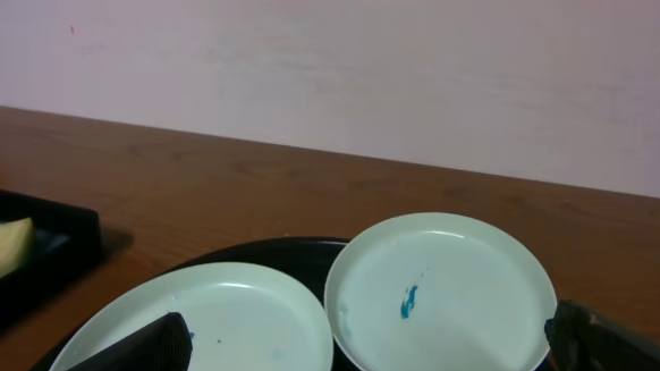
Lateral offset, tool tip to the black tray at pixel (x=301, y=255)?
Options: right: 6.0 cm | left: 6.0 cm
Answer:
left: 6.0 cm
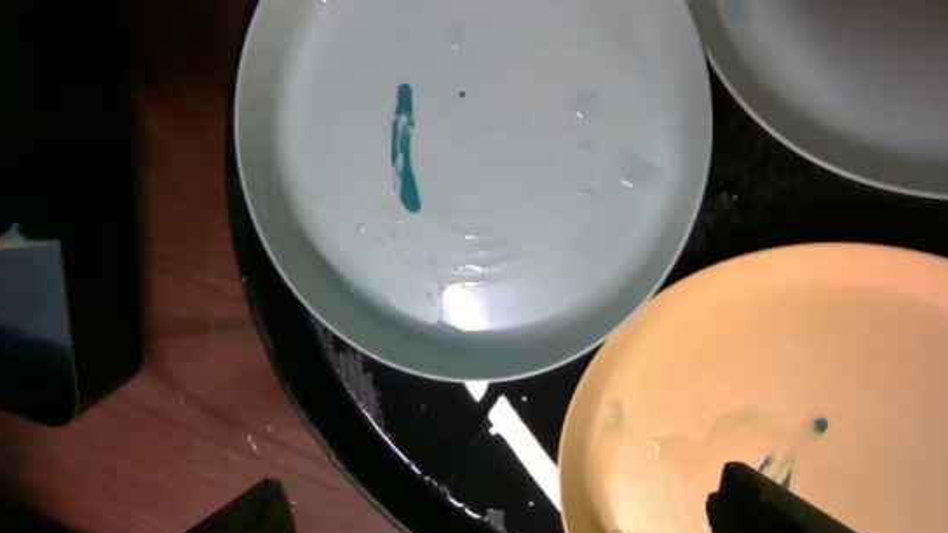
Lateral offset, tool tip to the yellow plate at pixel (x=835, y=364)?
Options: left: 12.6 cm | right: 12.6 cm
Answer:
right: 12.6 cm
